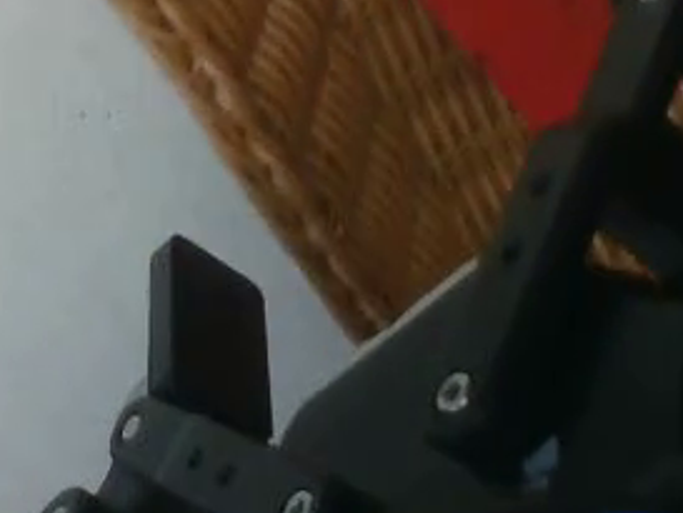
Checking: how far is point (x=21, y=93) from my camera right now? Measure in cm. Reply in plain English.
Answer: Point (x=21, y=93) lies at roughly 40.0 centimetres from the camera.
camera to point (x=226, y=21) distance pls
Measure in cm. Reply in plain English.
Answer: Relative to the camera, point (x=226, y=21) sits at a depth of 33.3 centimetres.
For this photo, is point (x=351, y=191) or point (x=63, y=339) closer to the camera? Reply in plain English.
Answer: Between point (x=351, y=191) and point (x=63, y=339), the lens is nearest to point (x=351, y=191).
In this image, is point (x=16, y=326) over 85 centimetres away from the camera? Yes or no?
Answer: no
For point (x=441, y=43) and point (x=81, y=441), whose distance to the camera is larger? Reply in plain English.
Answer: Depth comparison of point (x=441, y=43) and point (x=81, y=441): the farther is point (x=81, y=441).
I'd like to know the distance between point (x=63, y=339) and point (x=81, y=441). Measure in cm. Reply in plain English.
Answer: A straight line from point (x=63, y=339) to point (x=81, y=441) would be 3.9 centimetres long.
